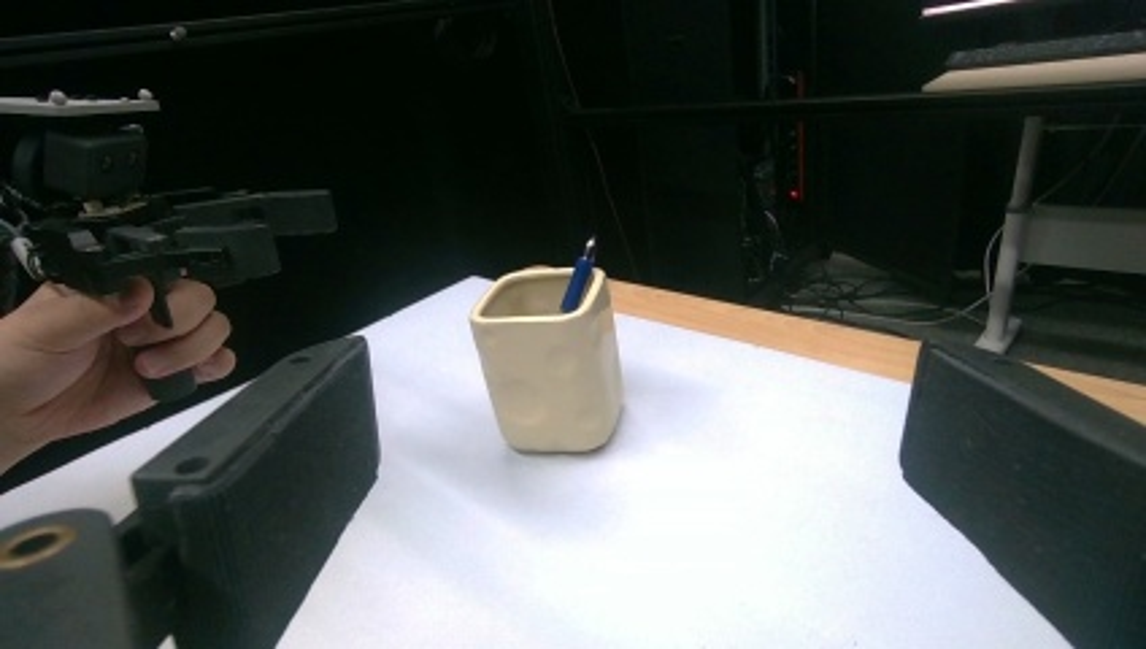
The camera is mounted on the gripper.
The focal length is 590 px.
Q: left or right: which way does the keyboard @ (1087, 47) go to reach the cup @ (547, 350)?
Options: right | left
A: left
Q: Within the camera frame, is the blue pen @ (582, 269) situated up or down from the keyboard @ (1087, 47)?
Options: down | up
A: down
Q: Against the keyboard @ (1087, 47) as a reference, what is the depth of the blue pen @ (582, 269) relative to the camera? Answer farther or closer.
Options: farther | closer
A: closer
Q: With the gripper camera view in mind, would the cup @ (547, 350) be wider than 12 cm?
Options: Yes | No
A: No
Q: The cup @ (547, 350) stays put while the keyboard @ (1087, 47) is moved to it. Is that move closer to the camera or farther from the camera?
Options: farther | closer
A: closer
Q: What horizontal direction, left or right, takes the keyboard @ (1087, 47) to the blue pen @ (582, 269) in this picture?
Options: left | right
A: left
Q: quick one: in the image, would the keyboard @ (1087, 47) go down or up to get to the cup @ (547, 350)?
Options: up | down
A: down
